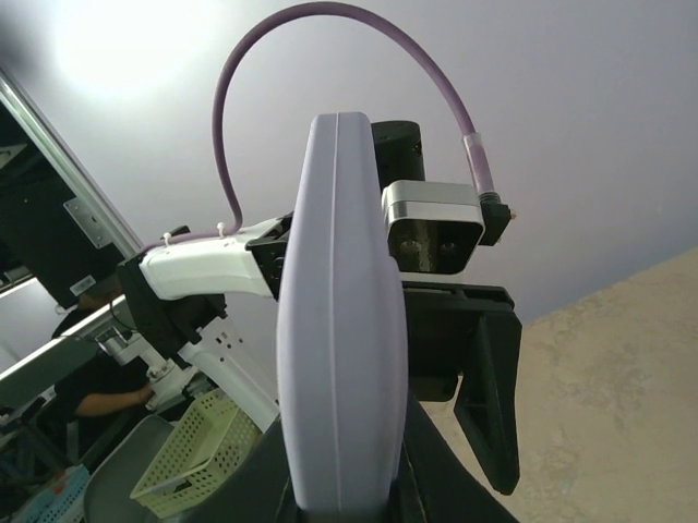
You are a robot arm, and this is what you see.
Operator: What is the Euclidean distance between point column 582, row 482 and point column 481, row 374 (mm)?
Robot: 354 mm.
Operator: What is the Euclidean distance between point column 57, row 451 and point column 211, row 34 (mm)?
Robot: 3394 mm.
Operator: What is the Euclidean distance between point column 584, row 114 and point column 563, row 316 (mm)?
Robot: 326 mm.
